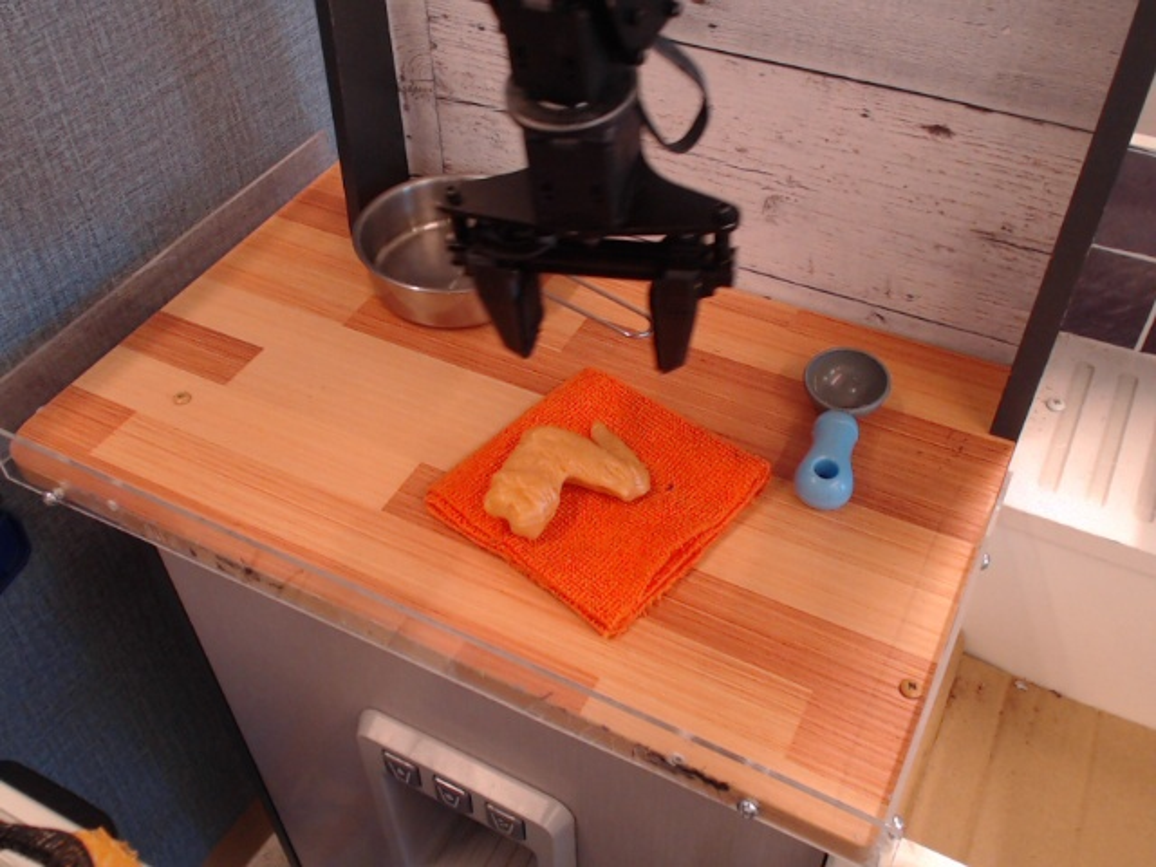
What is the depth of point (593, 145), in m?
0.333
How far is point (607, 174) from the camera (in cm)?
34.1
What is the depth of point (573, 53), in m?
0.308
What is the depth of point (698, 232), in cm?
35.5
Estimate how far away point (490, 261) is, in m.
0.376
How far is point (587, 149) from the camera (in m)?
0.335
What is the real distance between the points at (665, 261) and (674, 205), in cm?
2.0
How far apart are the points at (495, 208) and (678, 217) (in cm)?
6.2
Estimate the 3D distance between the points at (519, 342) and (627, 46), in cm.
12.8
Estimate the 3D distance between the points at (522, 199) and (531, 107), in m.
0.049
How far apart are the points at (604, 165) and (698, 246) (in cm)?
4.5
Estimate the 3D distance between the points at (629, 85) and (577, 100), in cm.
1.9
